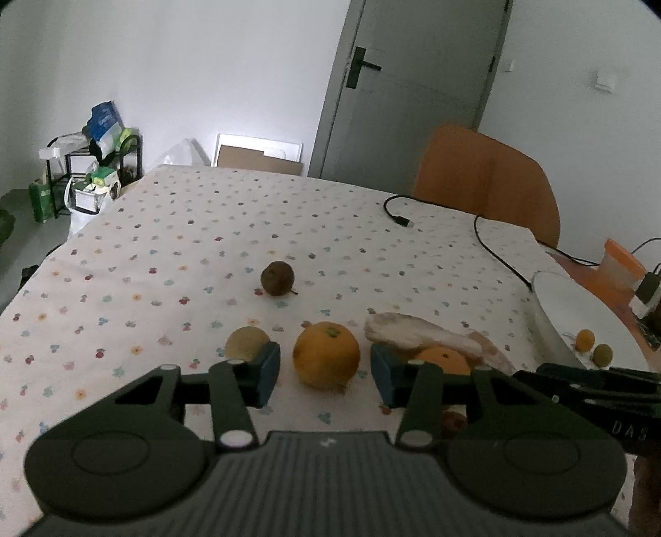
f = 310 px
Going straight from the greenish fruit @ column 247, row 344 to the spot at pixel column 271, row 40 covers 158.6 cm.
In camera coordinates, the dark brown fruit @ column 277, row 278 has a depth of 22.0 cm.
The orange chair @ column 488, row 178 lies at a distance from the spot at pixel column 547, row 67 of about 92.0 cm.
The orange chair @ column 488, row 178 has a depth from the camera of 68.3 cm.
Taking depth into account, the plate @ column 578, row 306 and the dark brown fruit @ column 277, row 278 are 36.6 cm apart.
The direct distance between the spot at pixel column 351, row 220 and the cluttered rack @ column 95, row 165 works out to 160.3 cm.
The camera sees the cluttered rack @ column 95, row 165 at a depth of 120.6 cm.
The distance between the lens and the greenish fruit @ column 247, row 344 is 15.8 cm.
